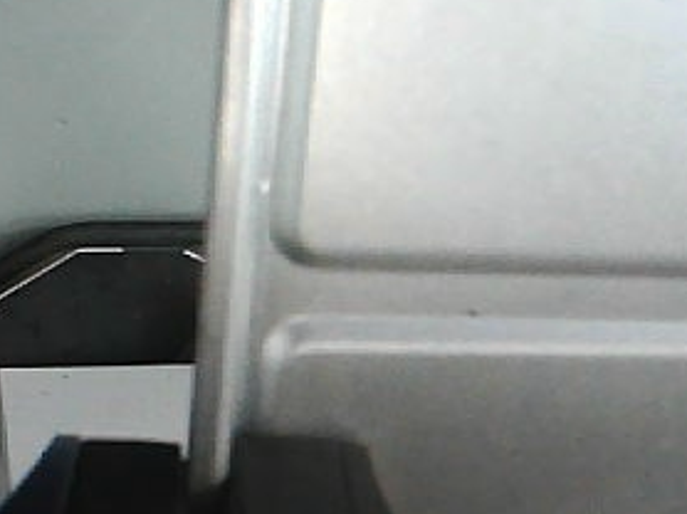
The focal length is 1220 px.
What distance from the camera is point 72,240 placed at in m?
0.878

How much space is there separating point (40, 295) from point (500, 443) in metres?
0.800

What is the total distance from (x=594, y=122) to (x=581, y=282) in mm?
16

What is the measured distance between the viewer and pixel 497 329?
0.400ft

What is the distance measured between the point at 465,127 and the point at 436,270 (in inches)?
0.55

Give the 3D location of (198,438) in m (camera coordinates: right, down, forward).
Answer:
(-0.014, 0.017, 0.115)

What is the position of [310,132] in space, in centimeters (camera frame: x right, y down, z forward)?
(-0.3, -1.1, 11.2)

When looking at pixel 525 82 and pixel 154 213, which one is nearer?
pixel 525 82

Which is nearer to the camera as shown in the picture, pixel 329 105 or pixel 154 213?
pixel 329 105

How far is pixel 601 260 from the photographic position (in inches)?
4.82

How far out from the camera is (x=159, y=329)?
94.0 centimetres

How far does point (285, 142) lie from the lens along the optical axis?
11.2cm

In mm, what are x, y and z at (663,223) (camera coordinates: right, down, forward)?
(30, -3, 123)

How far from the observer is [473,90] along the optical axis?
115mm

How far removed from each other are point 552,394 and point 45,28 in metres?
0.811

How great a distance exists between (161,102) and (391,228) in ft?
2.658

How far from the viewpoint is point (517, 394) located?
0.409ft

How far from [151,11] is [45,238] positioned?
0.200m

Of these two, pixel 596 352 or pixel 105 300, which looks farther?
pixel 105 300

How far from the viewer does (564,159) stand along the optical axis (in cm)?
11.8

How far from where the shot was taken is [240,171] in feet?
0.359
